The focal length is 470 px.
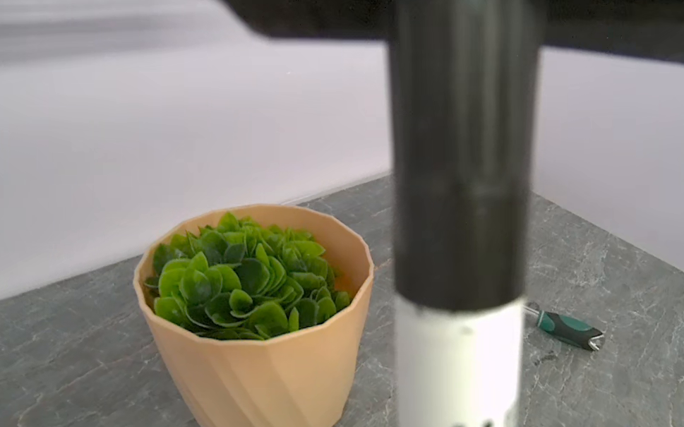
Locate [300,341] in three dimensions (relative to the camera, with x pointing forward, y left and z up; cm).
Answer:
(26.0, 2.0, -6.5)

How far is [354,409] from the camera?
362 mm

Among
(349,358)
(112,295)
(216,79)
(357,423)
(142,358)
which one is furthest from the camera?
(216,79)

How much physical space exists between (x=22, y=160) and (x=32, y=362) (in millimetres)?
161

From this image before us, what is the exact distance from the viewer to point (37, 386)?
391mm

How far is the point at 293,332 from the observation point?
285mm

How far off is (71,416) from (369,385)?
8.24 inches

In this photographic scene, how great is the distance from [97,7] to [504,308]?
506 millimetres

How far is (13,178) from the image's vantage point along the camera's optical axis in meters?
0.47

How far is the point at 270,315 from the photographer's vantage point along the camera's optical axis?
11.25 inches

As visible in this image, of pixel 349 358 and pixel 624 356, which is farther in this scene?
pixel 624 356

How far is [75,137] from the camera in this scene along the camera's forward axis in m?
0.49

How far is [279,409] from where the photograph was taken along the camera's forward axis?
0.944 feet

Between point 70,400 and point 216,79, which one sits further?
point 216,79

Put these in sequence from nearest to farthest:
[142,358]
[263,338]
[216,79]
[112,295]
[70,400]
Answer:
[263,338]
[70,400]
[142,358]
[112,295]
[216,79]

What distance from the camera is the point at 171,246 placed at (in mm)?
330

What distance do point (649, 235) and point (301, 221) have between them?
1.635ft

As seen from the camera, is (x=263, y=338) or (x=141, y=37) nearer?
(x=263, y=338)

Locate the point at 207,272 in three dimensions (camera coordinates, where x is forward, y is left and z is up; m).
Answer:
(0.294, 0.073, -0.034)

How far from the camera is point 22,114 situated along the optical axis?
18.31 inches

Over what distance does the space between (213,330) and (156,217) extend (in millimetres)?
299

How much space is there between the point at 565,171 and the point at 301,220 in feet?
1.52

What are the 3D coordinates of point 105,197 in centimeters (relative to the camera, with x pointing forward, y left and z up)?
(51.7, 21.5, 0.8)
